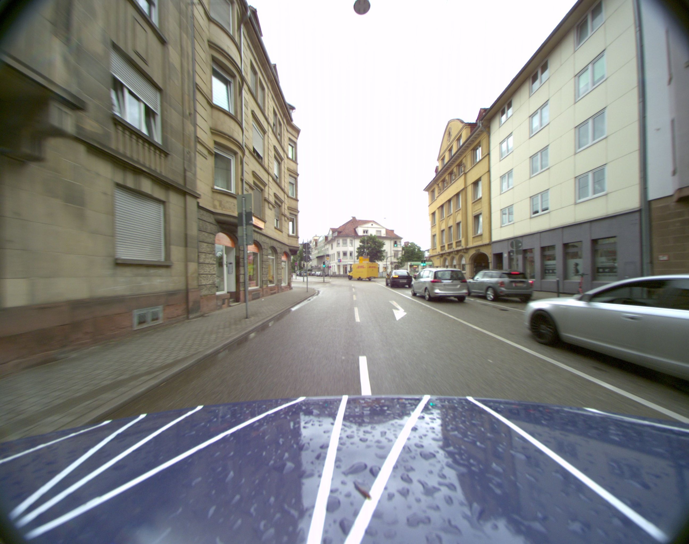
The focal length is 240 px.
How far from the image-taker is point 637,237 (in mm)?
9791

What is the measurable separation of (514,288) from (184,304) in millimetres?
12680

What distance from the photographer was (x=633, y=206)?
9.90 metres

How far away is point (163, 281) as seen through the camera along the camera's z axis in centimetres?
681

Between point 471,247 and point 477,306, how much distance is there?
14435 millimetres

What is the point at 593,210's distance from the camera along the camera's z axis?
11.6 m

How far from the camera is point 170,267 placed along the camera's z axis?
7.09m

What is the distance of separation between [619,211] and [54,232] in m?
18.0

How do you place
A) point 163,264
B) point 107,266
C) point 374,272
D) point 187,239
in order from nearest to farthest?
point 107,266
point 163,264
point 187,239
point 374,272

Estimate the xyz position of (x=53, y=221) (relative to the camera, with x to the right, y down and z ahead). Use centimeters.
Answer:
(-499, -90, 414)

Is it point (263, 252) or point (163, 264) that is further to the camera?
point (263, 252)

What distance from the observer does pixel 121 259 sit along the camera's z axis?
575 cm

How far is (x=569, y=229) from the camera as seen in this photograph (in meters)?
12.8

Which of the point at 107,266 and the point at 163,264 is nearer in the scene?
the point at 107,266

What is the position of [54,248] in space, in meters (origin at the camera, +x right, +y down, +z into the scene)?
(-5.00, -0.46, 4.15)

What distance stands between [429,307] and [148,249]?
398 inches

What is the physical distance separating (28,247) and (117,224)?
6.68ft

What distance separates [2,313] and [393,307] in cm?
1007

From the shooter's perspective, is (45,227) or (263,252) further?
(263,252)

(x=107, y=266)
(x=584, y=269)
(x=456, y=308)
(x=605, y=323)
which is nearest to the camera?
(x=605, y=323)

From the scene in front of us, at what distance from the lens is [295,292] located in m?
19.2

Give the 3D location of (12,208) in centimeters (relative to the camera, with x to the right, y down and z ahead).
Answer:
(-497, -99, 360)

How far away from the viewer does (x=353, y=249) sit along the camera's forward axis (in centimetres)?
6613
